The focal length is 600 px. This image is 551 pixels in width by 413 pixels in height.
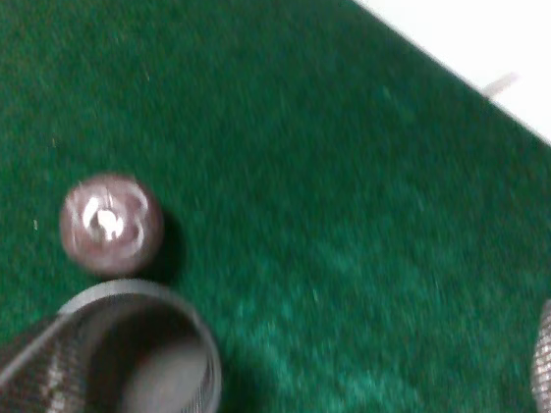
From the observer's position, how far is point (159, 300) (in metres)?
0.302

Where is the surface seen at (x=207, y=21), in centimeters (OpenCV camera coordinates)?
(-4.7, -12.9, 41.6)

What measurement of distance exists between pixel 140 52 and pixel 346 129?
5.90 inches

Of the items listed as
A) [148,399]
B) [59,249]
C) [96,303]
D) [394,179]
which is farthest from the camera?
[394,179]

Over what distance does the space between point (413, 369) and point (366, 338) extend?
38 mm

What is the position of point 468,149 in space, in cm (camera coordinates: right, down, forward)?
(14.0, -4.1, 43.2)

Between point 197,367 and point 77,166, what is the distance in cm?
15.1

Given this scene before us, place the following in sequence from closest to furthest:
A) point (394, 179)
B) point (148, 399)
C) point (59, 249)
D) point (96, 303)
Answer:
point (96, 303)
point (148, 399)
point (59, 249)
point (394, 179)

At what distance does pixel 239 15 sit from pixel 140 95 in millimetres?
90

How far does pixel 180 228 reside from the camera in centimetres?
39.4

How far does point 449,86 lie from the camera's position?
437mm

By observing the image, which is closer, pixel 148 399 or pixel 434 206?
pixel 148 399

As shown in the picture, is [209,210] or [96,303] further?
[209,210]

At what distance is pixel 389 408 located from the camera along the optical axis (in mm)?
398

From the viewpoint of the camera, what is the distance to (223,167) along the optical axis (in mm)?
404

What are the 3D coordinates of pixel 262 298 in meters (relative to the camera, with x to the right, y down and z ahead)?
(-0.008, 0.061, 0.396)

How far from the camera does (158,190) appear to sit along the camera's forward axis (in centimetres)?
39.5

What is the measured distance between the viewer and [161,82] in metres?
0.406

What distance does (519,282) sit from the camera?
42.3 centimetres

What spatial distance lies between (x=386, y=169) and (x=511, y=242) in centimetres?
10.4

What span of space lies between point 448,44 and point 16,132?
29.5 centimetres

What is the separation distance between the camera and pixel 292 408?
38.9 centimetres

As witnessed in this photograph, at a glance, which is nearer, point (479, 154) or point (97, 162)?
point (97, 162)
